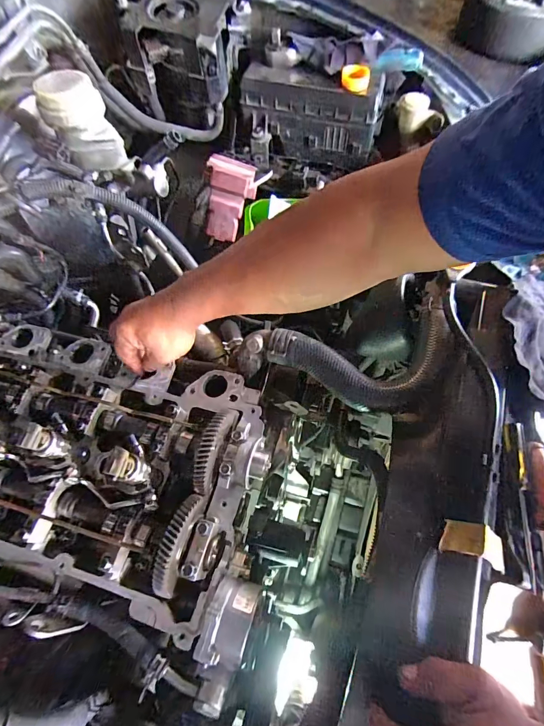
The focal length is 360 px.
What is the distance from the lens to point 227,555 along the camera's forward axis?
379mm

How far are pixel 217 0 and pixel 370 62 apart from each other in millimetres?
259

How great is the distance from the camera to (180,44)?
1.931 ft

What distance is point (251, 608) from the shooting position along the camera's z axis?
0.336 m

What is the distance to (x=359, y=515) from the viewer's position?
100.3 cm

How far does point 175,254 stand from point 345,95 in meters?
0.361

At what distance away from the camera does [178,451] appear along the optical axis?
416 millimetres

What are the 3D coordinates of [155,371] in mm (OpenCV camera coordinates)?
(-153, 16, 482)

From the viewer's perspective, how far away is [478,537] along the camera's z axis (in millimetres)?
307

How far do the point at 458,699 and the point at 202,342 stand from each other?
481 mm

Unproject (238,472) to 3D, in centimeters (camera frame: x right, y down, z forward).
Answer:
(-3.7, 12.4, 38.6)

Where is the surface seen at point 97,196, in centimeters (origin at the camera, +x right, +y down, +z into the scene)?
(-20.8, -19.4, 45.7)

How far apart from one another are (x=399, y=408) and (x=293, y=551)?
0.291 meters

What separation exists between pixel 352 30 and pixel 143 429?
67.1 centimetres

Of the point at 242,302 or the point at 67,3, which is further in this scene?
the point at 67,3

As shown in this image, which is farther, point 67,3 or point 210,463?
point 67,3

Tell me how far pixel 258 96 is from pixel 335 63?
127mm

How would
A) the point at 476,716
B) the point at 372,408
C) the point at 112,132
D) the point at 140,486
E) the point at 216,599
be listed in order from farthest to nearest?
the point at 112,132
the point at 372,408
the point at 140,486
the point at 216,599
the point at 476,716

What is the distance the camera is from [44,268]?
56.3 cm

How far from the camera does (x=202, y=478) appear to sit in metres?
0.399

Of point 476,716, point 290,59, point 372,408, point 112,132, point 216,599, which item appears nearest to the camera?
point 476,716

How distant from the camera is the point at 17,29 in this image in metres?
0.571
